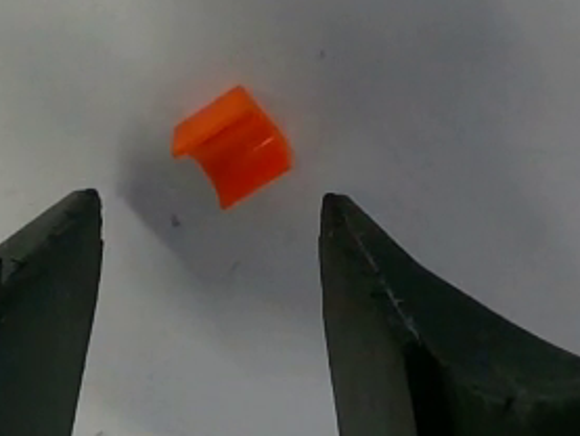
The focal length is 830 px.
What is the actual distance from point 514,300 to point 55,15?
0.11 m

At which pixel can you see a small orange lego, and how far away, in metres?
(231,147), 0.152 metres

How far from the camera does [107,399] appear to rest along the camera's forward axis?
0.20 metres

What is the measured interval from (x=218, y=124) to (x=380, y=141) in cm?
3.1

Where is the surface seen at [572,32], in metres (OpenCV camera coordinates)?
(0.050, -0.033, 0.146)

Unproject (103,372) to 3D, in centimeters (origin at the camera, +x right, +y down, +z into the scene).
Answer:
(-4.3, 3.5, 19.4)

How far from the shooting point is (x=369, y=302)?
0.10m

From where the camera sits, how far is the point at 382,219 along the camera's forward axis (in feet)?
0.56

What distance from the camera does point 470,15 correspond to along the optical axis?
0.14 meters

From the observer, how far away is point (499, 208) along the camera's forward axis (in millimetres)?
170

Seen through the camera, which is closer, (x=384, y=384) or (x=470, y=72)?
(x=384, y=384)

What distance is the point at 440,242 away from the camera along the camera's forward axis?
0.17 metres

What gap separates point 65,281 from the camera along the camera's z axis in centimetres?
12.2

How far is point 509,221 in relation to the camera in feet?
0.56

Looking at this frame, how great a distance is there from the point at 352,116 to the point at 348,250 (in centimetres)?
4.6

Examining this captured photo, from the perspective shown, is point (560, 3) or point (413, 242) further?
point (413, 242)

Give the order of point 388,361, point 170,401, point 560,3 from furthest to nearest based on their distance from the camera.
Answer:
point 170,401 → point 560,3 → point 388,361

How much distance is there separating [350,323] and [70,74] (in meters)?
0.07
